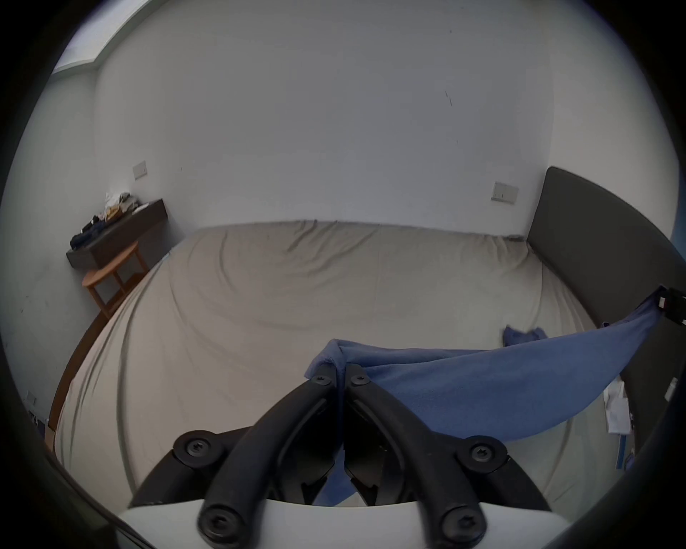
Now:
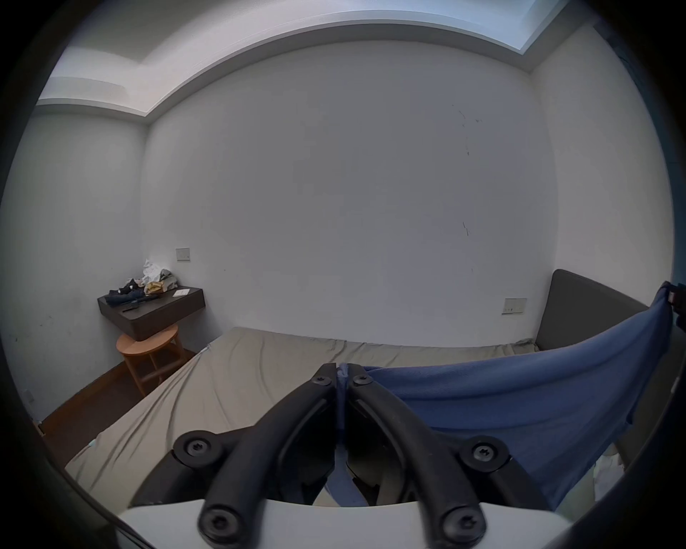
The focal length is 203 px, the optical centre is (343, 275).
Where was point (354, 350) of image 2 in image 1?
[325, 228]
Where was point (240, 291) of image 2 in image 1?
[199, 186]
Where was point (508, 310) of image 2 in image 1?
[498, 195]
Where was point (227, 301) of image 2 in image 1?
[186, 203]
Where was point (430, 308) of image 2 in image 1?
[411, 180]
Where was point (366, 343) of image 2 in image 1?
[339, 223]
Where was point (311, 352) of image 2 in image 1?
[277, 235]
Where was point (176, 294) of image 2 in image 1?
[135, 211]
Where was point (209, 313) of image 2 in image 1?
[171, 221]
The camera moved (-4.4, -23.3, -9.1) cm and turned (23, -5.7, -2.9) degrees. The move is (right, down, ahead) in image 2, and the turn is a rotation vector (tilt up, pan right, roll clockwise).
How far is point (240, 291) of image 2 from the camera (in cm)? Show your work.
Match in image 1: (199, 186)
Lens distortion: too large to triangulate
Depth: about 116.9 cm
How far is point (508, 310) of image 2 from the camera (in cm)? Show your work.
Match in image 1: (498, 195)
Lens distortion: too large to triangulate
Depth: about 89.7 cm
